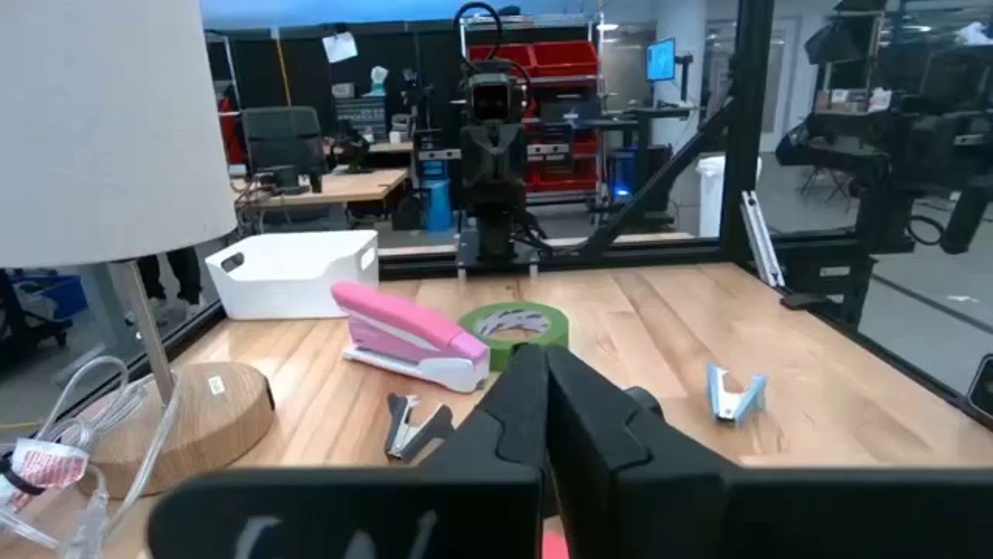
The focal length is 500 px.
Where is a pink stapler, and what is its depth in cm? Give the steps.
Position in the image: (411, 342)
Edges: (397, 371), (417, 306)
Apparent size = sqrt((417 - 397)^2 + (371 - 306)^2) = 68 px
Physical size: about 6.6 cm
Depth = focal length * physical size / apparent size = 500 * 6.6 / 68 = 48.5 cm
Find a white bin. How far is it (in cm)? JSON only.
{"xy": [270, 263], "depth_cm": 71.7}
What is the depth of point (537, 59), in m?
4.767
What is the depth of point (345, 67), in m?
4.929
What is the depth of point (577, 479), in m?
0.077
